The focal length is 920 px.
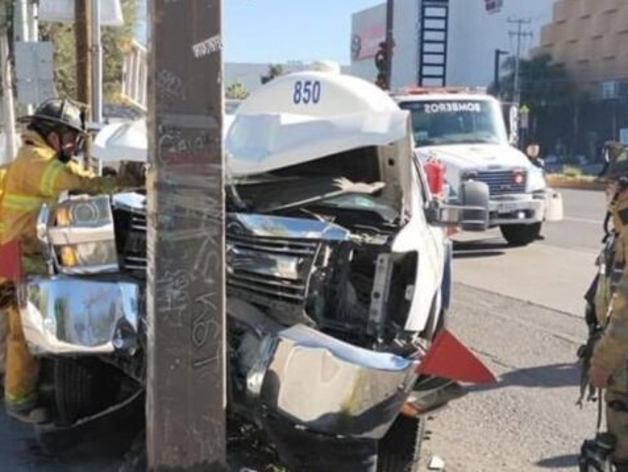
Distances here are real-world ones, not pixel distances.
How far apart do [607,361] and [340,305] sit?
1.11 metres

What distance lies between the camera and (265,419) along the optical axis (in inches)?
148

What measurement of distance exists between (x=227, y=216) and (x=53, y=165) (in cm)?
132

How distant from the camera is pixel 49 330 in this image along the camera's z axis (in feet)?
12.8

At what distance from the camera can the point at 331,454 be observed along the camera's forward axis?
372 cm

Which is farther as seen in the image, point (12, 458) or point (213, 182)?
point (12, 458)

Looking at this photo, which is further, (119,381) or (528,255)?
(528,255)

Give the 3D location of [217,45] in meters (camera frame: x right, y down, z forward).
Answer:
(-0.38, -0.75, 3.63)

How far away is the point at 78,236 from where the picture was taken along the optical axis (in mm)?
4121

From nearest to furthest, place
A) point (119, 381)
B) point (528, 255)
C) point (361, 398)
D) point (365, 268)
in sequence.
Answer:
point (361, 398)
point (365, 268)
point (119, 381)
point (528, 255)

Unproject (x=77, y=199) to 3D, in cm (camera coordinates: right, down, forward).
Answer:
(-112, -17, 428)

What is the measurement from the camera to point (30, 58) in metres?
10.3

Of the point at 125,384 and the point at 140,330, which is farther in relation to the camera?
the point at 125,384

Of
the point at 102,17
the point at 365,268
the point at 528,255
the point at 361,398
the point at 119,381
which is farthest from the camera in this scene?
the point at 528,255

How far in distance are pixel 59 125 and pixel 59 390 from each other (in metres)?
1.50

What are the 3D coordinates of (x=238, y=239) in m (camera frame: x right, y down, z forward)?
(-0.34, 0.01, 4.09)

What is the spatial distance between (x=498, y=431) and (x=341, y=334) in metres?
2.00

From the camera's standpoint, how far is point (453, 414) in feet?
19.3

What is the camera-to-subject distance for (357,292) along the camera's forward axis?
4132mm

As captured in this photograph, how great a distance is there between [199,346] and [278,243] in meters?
0.57

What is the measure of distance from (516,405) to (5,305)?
3.28m

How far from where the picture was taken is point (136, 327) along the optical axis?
3.91 meters

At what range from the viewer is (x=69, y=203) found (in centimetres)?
422
